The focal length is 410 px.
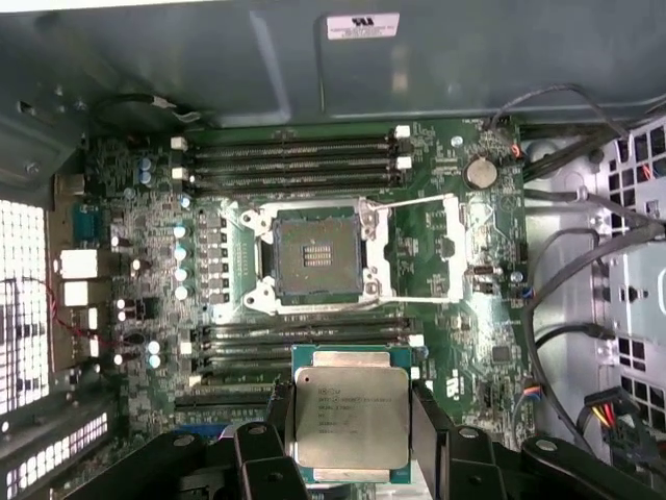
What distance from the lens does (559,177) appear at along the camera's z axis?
0.300 m

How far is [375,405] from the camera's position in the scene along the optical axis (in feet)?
0.494

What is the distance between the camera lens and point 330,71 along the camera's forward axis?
21.6 cm

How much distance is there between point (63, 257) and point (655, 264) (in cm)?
33.1

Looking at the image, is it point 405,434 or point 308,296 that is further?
point 308,296

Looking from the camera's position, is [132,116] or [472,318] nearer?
[132,116]

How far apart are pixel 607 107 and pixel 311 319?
0.247 meters

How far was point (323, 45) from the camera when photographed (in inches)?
7.46

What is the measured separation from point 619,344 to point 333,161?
0.236m

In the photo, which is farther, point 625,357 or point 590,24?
point 625,357

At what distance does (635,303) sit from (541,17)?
14.0 cm

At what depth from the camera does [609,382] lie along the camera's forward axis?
0.294 metres

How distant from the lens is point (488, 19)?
17.4 centimetres

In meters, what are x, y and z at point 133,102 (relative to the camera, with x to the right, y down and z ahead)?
(-0.115, -0.090, 0.238)

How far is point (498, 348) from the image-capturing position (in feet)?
0.918

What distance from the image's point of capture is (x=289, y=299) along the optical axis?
28.2 cm

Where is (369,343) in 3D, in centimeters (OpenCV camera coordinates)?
(2.6, 5.7, 27.6)
